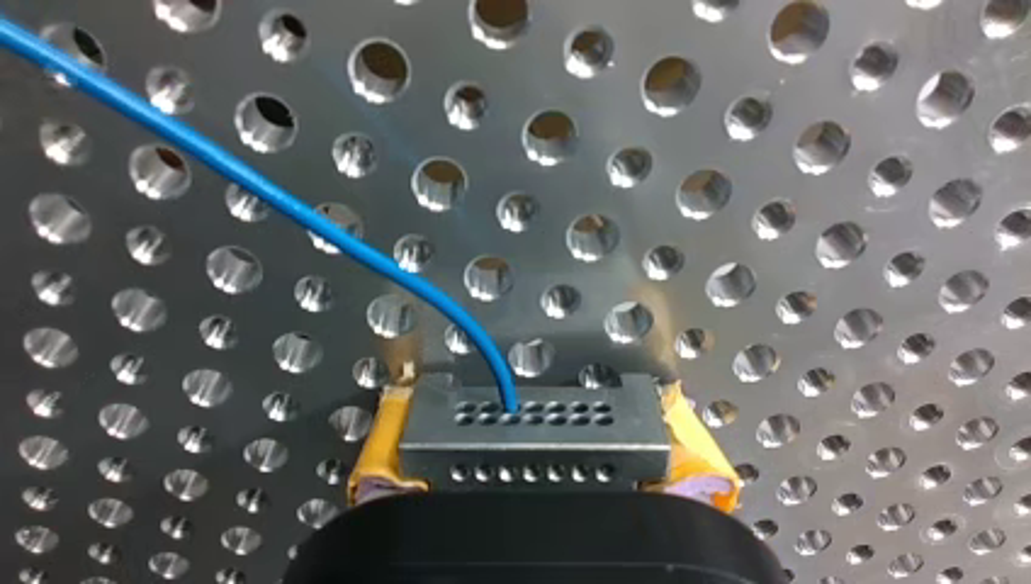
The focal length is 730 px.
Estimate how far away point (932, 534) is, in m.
0.181
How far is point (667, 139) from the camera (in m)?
0.120
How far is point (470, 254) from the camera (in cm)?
13.0
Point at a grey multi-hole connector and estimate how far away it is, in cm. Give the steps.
Location: (582, 441)
Edges: (404, 433), (665, 433)
Apparent span = 665 - 404 = 261 px
Real span ≈ 3.8 cm
Distance = focal length · real span / apparent span = 730 · 3.8 / 261 = 10.6 cm
